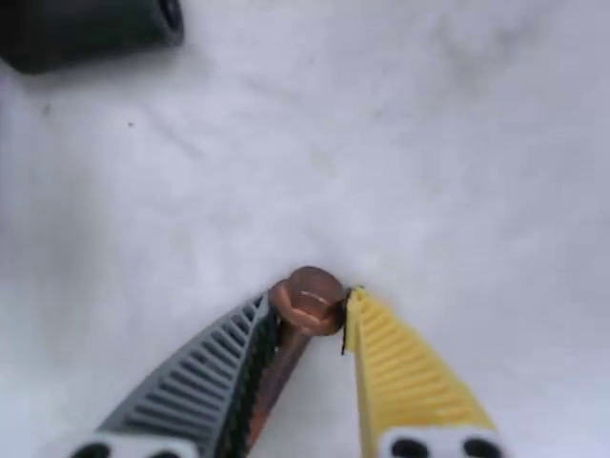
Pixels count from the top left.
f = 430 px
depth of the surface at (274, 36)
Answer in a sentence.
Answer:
Along the camera's viewing axis, the surface at (274, 36) is 12 centimeters out.
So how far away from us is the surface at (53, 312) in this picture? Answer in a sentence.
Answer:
The camera's distance to the surface at (53, 312) comes out to 16 centimeters.
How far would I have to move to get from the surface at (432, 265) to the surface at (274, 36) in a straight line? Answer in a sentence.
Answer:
The actual distance between the surface at (432, 265) and the surface at (274, 36) is close to 8 centimeters.
